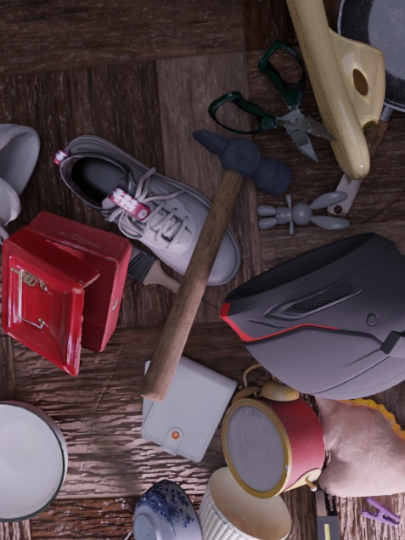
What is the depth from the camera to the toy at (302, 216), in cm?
94.4
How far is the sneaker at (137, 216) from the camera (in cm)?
92.3
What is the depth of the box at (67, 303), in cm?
93.4
